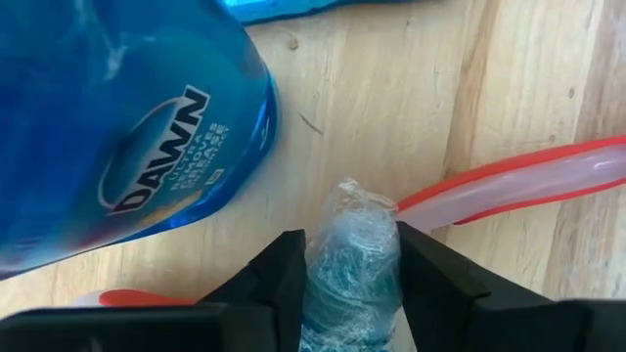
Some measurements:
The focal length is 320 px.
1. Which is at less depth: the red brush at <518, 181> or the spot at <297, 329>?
the spot at <297, 329>
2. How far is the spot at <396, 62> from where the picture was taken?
approx. 12.1 cm
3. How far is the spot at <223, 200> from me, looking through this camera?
approx. 11.9 cm
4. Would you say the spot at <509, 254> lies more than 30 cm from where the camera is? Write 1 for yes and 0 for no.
0
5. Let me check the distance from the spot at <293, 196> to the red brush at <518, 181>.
approx. 8.2 cm
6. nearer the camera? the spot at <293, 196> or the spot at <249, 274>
the spot at <249, 274>
